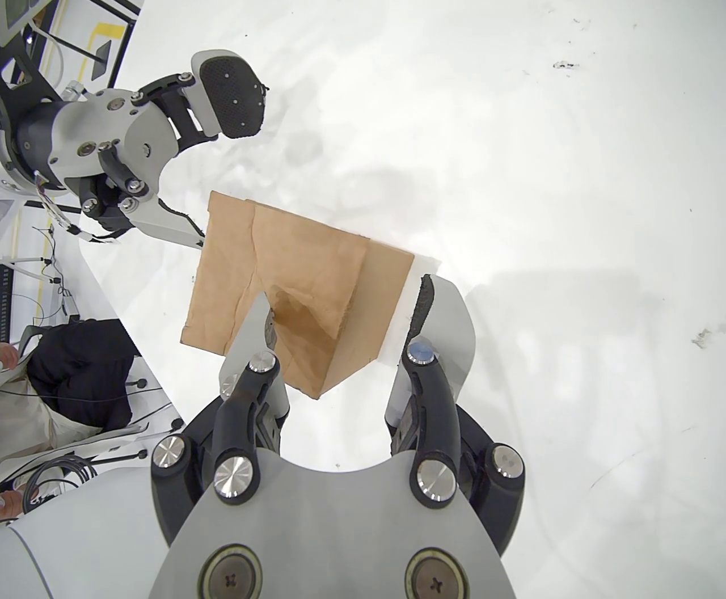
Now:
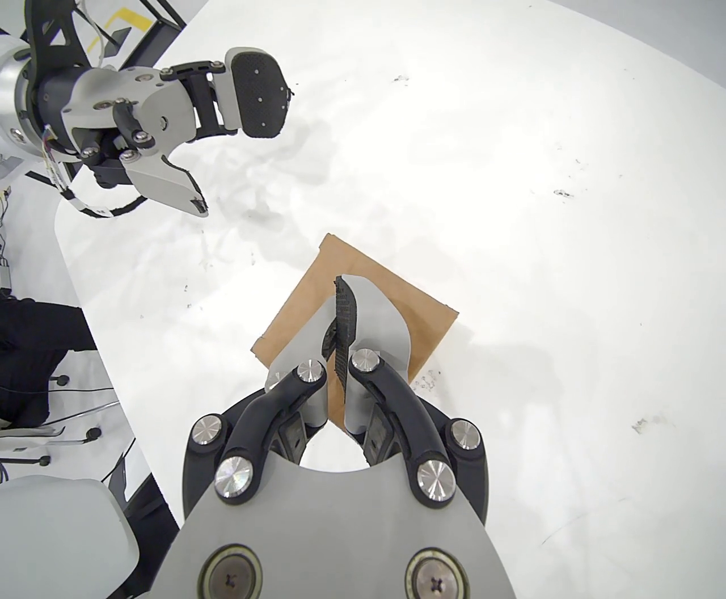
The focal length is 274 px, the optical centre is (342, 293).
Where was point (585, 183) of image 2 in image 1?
[591, 46]
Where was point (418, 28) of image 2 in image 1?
out of view
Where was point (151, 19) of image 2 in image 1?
[123, 24]
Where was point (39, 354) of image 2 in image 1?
[109, 364]
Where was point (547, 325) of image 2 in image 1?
[567, 237]
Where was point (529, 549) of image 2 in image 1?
[576, 495]
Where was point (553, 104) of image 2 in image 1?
out of view
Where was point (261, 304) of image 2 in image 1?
hidden
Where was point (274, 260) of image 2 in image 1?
hidden
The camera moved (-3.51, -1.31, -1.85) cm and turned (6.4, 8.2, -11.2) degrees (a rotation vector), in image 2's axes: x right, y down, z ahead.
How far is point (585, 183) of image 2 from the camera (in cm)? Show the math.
Match in image 1: (591, 46)
Lens distortion: too large to triangulate
Depth by eye ≈ 17.8 cm
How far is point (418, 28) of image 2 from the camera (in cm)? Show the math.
Match in image 1: out of view, so can't triangulate
Depth by eye ≈ 24.6 cm
